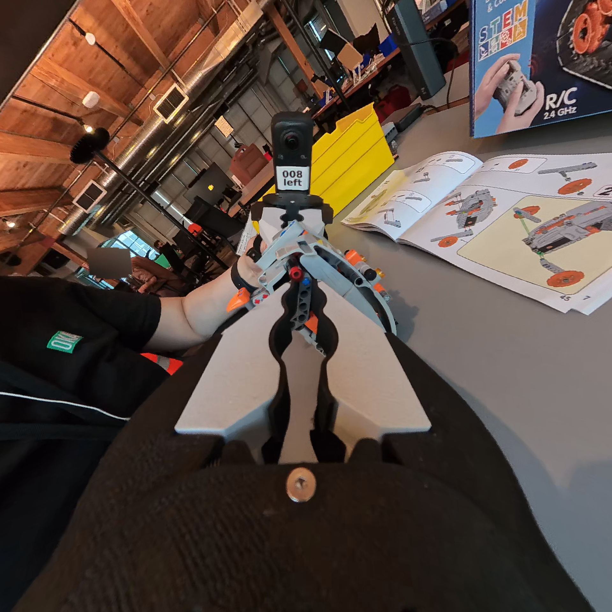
Q1. Camera distance of the model at (334, 268)?
A1. 15.8 centimeters

Q2. How much distance lies between the blue box at (543, 59) and the model at (334, 268), point to point?
A2. 25.1 centimeters

Q3. Report the depth value at the open instruction booklet at (496, 225).
A3. 21.1 centimeters

Q4. does the surface at (70, 39) sit closer to the lens than the blue box at (543, 59) does
(yes/no)
A4. no

Q5. The surface at (91, 147) — depth?
A5. 225.7 centimeters

